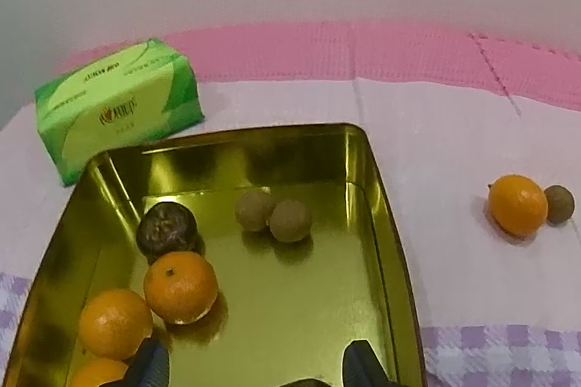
is the round fruit at (181, 289) over 8.8 cm wide
Reply YES or NO.
=> NO
Which lies at the greater depth: the round fruit at (181, 289) or the green tissue pack?
=> The green tissue pack
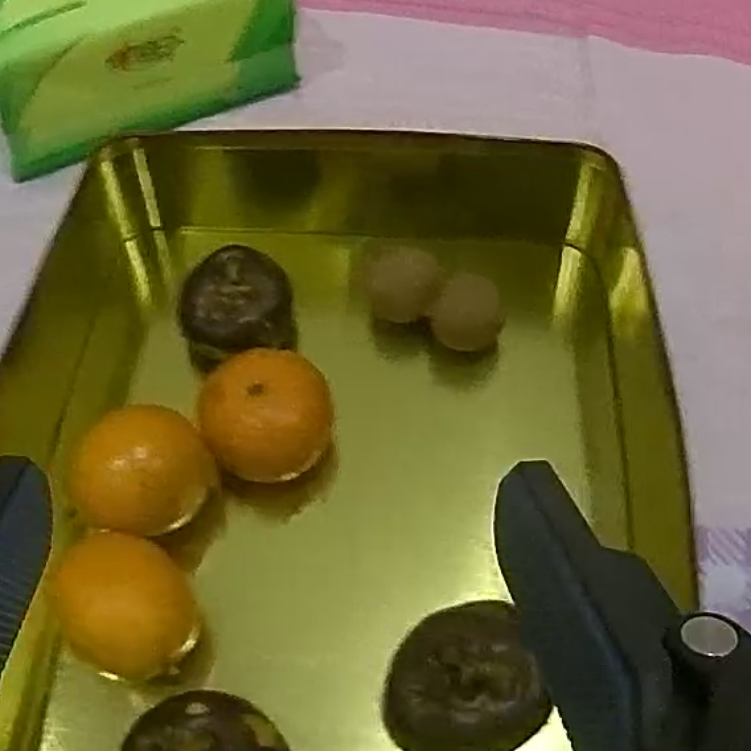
Which lies at the greater depth: the green tissue pack or the round fruit at (262, 402)?
=> The green tissue pack
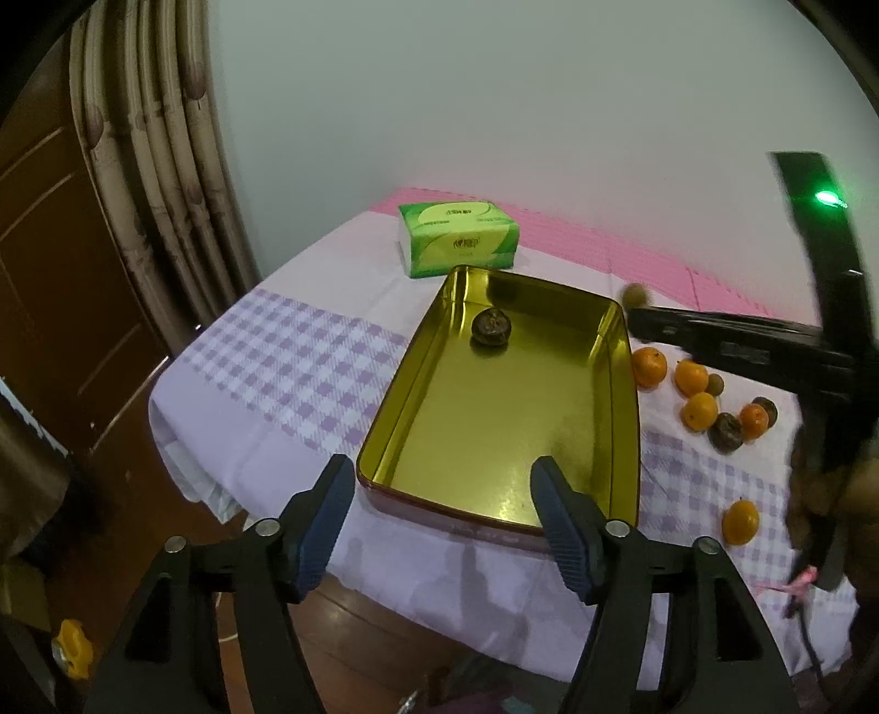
Which lies at the greater depth: the gold rectangular tin tray or the dark brown round fruit at (493, 328)?
=> The dark brown round fruit
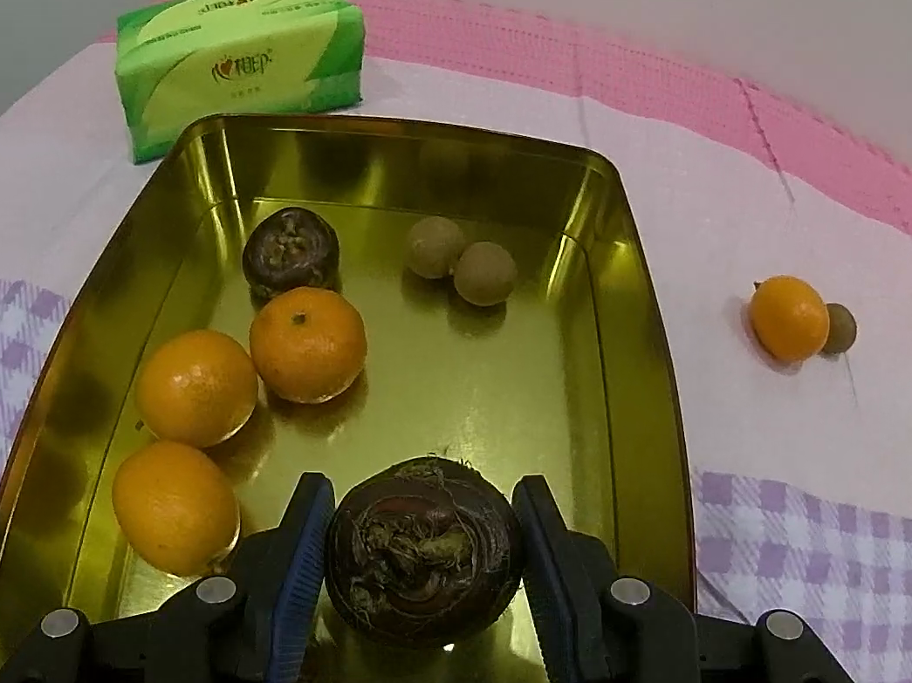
Which lies at the greater depth: the dark wrinkled fruit at (425, 547) or the round fruit at (309, 345)?
=> The round fruit
